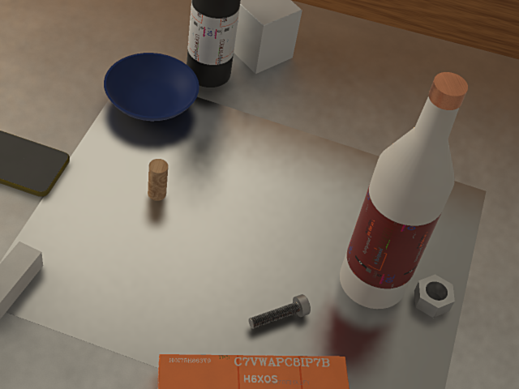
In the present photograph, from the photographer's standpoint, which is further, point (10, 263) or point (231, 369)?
point (10, 263)

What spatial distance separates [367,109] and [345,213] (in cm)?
18.7

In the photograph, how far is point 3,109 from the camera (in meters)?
1.075

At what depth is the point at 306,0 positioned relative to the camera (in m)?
1.414

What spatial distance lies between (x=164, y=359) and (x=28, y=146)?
1.112ft

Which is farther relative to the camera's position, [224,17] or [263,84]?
[263,84]

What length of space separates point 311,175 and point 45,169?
12.54 inches

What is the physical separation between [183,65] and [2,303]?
0.403 metres

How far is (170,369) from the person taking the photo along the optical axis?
0.838 metres

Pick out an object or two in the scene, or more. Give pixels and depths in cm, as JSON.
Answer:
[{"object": "bolt", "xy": [282, 312], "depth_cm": 91.8}, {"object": "nut", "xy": [437, 288], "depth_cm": 97.2}]

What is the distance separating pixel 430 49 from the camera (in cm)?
125.4

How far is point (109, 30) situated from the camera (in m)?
1.193

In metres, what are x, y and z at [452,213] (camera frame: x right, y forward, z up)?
(0.234, 1.057, -0.023)

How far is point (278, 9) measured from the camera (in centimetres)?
113.5

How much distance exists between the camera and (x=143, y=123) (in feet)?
3.573

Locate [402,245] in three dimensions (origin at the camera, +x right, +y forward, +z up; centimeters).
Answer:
(14.2, 86.4, -5.0)

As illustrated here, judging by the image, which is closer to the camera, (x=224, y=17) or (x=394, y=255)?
(x=394, y=255)

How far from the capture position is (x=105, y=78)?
1.090 meters
